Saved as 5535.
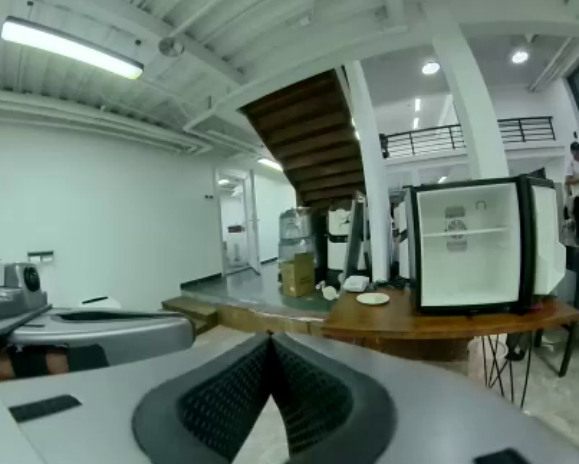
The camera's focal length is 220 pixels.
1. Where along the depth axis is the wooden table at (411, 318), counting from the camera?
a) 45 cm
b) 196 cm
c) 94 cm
c) 94 cm
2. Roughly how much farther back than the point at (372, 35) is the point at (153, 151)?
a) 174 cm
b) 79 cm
a) 174 cm
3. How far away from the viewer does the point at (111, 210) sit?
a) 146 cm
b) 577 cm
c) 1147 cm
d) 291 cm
d) 291 cm
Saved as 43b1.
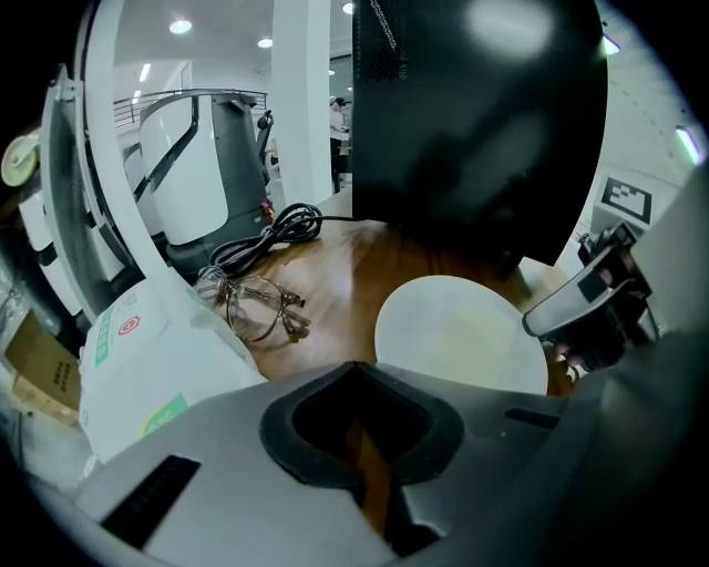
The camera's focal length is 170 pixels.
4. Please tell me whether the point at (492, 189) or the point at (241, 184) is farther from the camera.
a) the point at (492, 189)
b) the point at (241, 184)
b) the point at (241, 184)
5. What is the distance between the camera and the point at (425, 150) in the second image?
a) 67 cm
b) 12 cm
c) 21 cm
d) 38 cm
c) 21 cm
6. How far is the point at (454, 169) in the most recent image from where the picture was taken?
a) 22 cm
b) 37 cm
a) 22 cm
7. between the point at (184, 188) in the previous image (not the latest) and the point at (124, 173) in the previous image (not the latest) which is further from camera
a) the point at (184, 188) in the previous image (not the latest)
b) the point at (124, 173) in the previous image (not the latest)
a) the point at (184, 188) in the previous image (not the latest)
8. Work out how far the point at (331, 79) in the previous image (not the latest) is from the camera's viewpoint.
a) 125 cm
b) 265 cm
b) 265 cm
